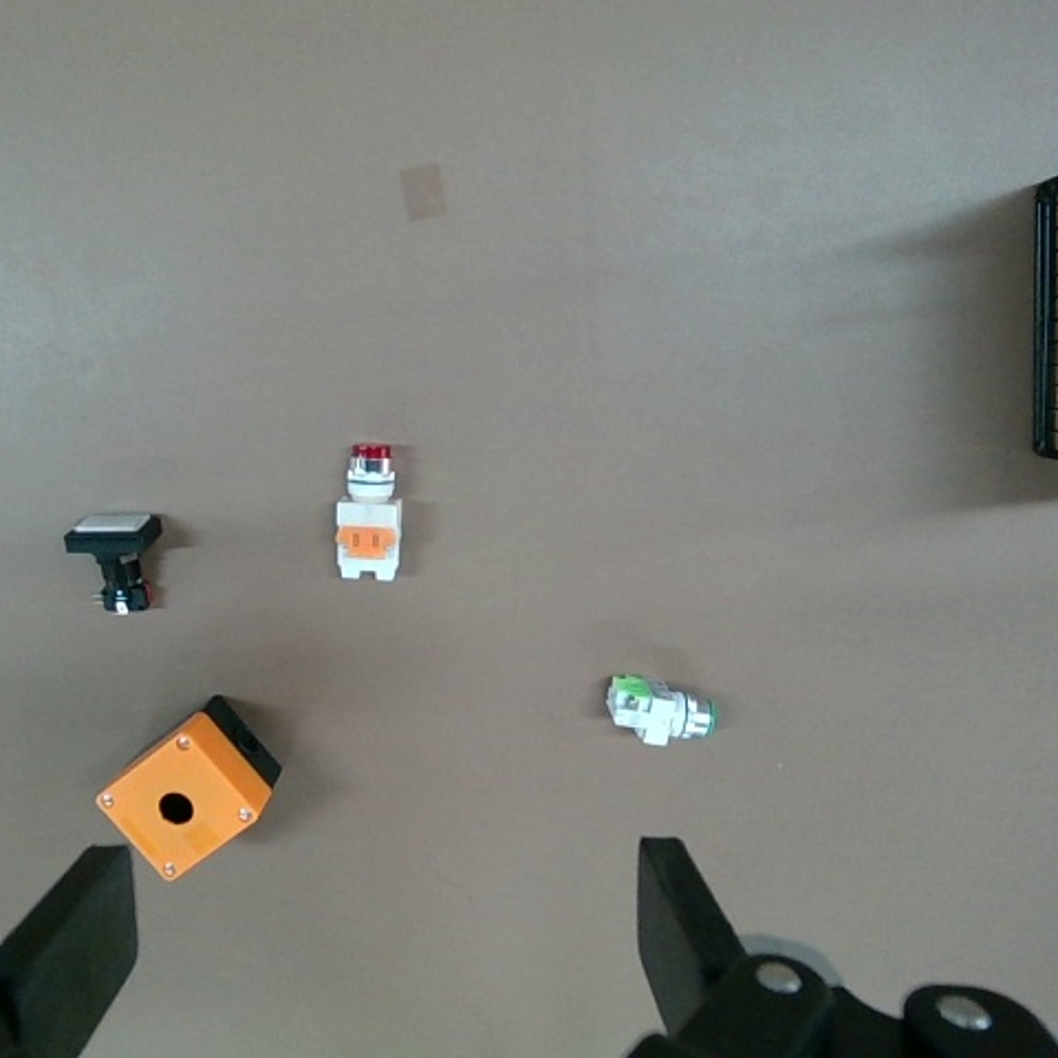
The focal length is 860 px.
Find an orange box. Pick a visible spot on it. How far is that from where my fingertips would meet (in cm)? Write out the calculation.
Where the fingertips would meet: pixel (392, 861), depth ≈ 16.4 cm
Orange box: pixel (201, 783), depth ≈ 51.8 cm
Ahead = object depth - fingertip depth = 51.8 - 16.4 = 35.4 cm
Right of the fingertips ≈ -13.8 cm
Down from the fingertips ≈ 8.7 cm
Straight-line distance = √(ahead² + right² + down²) = √(35.4² + (-13.8)² + 8.7²) = 39.0 cm
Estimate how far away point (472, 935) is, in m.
0.603
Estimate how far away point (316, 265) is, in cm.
51.3
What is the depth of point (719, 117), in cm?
48.5
